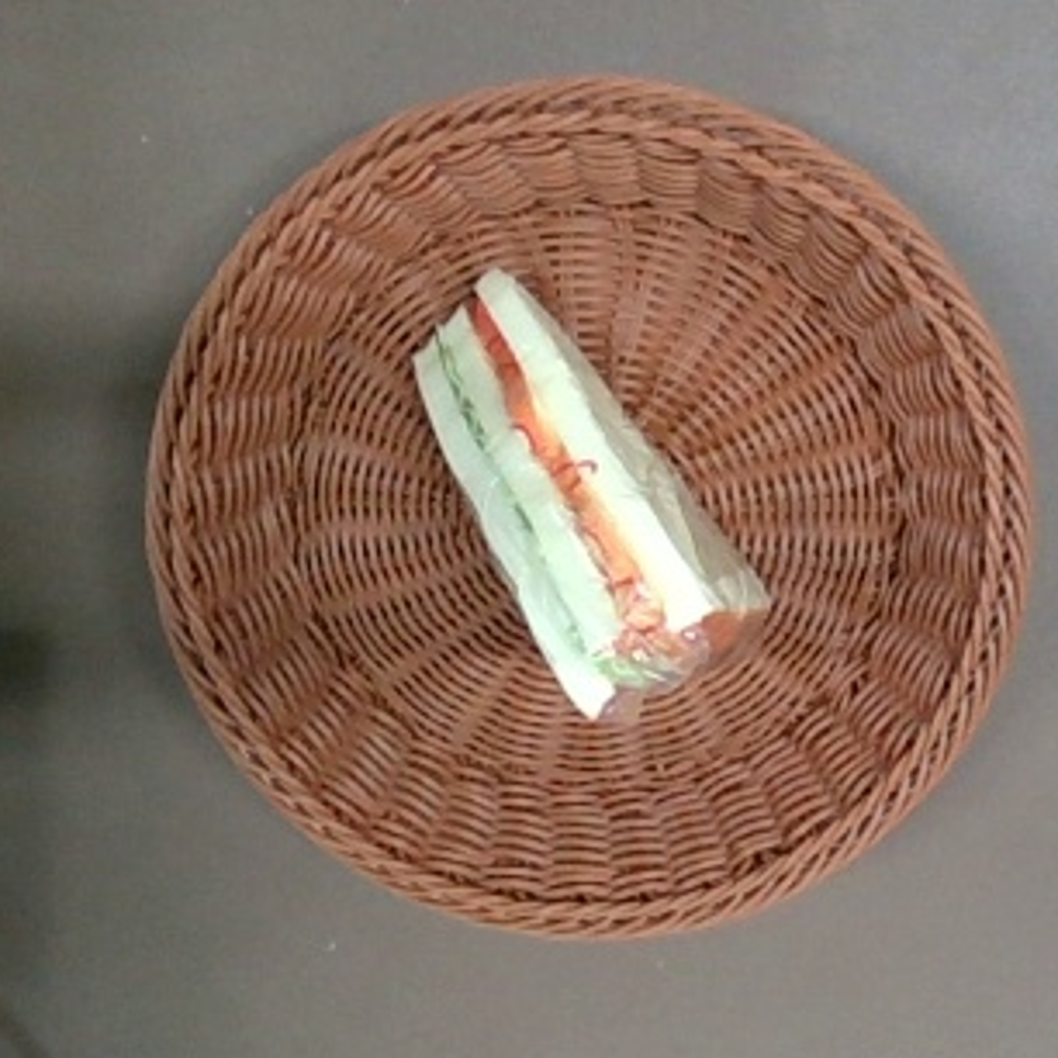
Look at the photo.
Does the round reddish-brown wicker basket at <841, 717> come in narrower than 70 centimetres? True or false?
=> True.
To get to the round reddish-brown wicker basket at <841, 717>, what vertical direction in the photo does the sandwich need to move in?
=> Down.
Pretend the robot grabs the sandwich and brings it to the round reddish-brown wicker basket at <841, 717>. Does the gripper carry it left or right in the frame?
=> Right.
